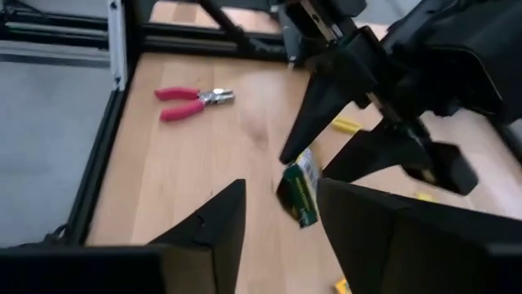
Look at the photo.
From the wrist camera, does the pliers show up left or right of the gripper?
left

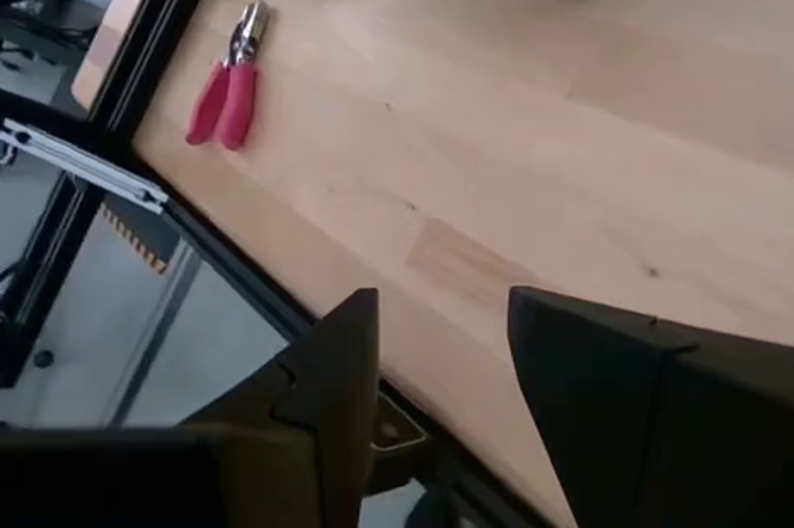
From the wrist camera, does the pliers show up left or right of the gripper?
left

